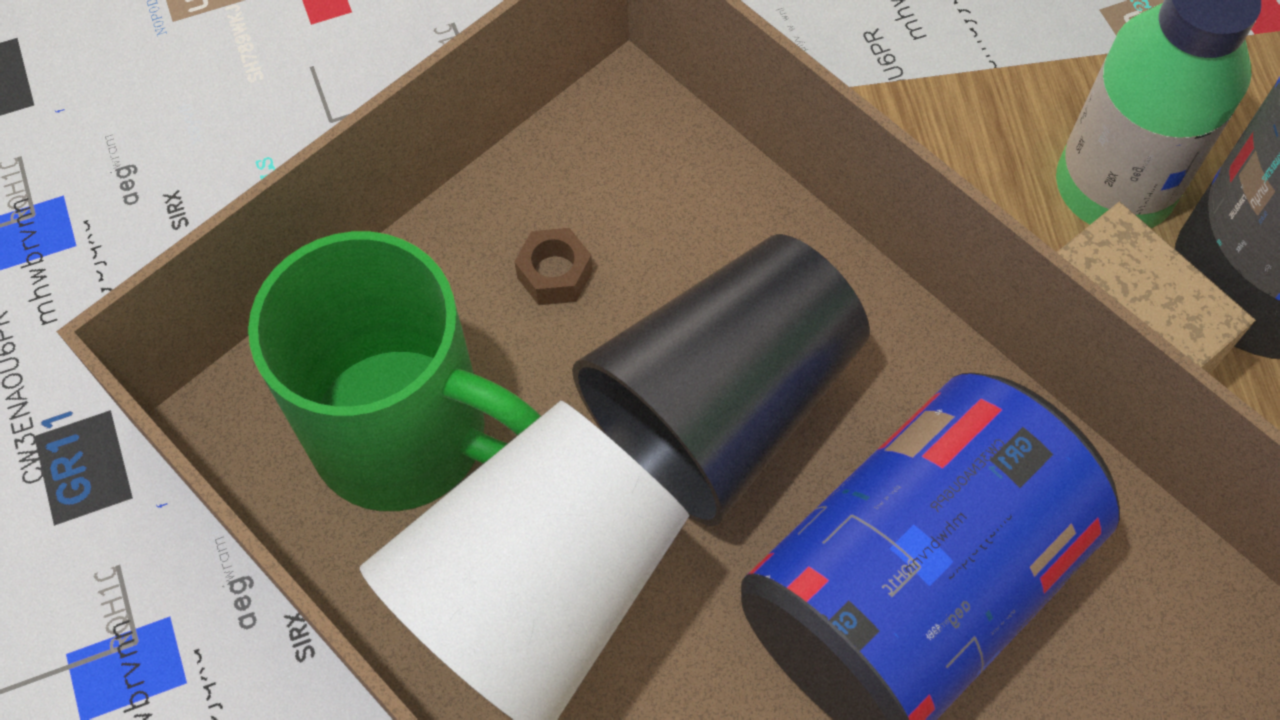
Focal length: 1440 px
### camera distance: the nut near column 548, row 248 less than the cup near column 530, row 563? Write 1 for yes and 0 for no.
0

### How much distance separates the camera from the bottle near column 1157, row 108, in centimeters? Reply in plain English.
The bottle near column 1157, row 108 sits about 50.6 centimeters away.

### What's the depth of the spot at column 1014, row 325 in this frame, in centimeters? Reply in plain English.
Looks like 53.0 centimeters.

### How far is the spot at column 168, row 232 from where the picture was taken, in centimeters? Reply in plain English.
It's roughly 57.9 centimeters from the lens.

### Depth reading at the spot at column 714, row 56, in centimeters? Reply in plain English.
About 56.8 centimeters from the camera.

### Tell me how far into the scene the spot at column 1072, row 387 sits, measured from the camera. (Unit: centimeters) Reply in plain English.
About 52.8 centimeters.

